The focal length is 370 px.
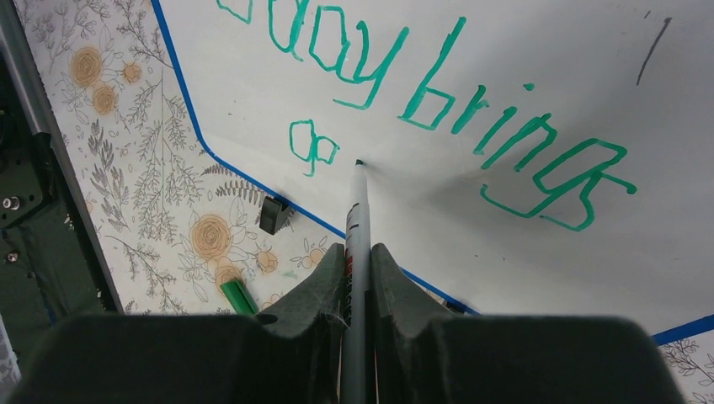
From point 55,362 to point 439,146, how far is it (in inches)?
5.74

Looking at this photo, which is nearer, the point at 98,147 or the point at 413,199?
the point at 413,199

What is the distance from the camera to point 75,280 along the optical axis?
346 mm

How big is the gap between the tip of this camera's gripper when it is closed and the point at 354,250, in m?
0.014

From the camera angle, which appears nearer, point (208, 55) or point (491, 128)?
point (491, 128)

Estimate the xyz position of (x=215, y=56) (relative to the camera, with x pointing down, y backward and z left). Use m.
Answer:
(-0.080, -0.193, 0.077)

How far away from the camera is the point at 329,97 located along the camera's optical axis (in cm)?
17.1

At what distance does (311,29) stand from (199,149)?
0.680 ft

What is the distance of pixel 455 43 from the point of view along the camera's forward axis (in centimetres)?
12.3

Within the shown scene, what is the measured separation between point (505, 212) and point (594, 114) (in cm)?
6.0

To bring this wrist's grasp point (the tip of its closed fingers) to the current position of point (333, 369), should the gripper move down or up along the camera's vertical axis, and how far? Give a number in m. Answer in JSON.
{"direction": "down", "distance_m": 0.021}

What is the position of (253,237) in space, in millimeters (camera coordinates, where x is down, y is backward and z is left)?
(26, -302, 89)

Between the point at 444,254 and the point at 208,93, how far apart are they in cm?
17.3

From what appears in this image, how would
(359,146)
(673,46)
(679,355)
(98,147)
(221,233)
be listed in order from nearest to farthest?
(673,46)
(359,146)
(679,355)
(221,233)
(98,147)

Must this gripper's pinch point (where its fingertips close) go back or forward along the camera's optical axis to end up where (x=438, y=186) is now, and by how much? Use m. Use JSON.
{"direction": "forward", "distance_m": 0.026}

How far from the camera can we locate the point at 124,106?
33.8 centimetres

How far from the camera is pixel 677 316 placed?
15.2 centimetres

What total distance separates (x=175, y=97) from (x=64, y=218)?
167mm

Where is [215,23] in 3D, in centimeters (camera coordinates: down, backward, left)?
(-8.9, -17.5, 7.0)

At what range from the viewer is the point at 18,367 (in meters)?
0.356

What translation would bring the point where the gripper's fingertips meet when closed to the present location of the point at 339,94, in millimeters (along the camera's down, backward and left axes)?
(-69, -17, 9)

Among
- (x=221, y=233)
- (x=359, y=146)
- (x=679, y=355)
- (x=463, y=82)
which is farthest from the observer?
(x=221, y=233)

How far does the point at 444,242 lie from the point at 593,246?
73 mm

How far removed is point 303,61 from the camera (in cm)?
16.3

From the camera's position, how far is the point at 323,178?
0.222m

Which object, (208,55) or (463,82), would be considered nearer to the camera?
(463,82)

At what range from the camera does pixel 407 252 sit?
0.753ft
